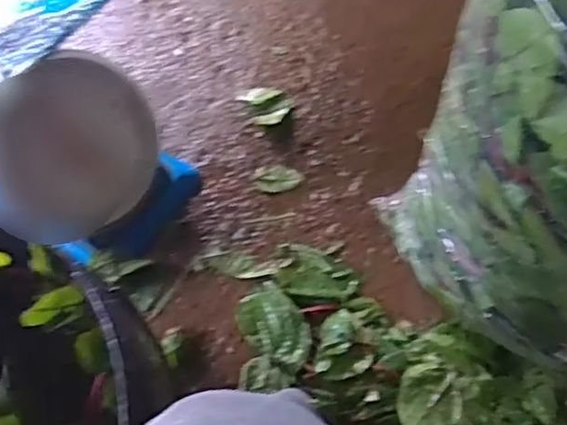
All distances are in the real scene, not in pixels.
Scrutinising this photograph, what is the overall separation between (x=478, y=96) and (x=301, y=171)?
40.2 cm

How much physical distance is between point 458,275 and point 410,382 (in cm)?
12.8

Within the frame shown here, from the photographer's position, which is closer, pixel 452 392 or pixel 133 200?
pixel 452 392

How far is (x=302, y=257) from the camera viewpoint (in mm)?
762

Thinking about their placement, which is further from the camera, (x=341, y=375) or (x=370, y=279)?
(x=370, y=279)

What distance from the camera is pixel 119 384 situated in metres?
0.332

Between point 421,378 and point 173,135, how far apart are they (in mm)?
451

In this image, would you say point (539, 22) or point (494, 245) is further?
point (494, 245)

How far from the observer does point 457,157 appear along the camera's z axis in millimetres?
516

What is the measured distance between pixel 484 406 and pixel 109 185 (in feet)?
1.565

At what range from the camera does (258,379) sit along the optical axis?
2.228ft

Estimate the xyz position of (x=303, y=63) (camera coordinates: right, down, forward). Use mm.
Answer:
(29, -217, 908)

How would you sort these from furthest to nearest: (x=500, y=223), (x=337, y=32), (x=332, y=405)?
1. (x=337, y=32)
2. (x=332, y=405)
3. (x=500, y=223)

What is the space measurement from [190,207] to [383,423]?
35.0 centimetres

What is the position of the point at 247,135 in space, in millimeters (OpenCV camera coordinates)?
(-50, -105, 850)

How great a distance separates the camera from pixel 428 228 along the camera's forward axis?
2.138 feet

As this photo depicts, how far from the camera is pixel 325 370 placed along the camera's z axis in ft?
2.160

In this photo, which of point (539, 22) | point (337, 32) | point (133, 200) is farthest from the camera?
point (337, 32)

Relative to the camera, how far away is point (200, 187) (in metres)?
0.812

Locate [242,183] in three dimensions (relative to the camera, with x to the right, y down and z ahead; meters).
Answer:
(-0.053, -0.038, 0.814)

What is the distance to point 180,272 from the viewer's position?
29.59 inches

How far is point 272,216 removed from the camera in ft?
2.589

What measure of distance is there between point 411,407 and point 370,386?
0.153 feet
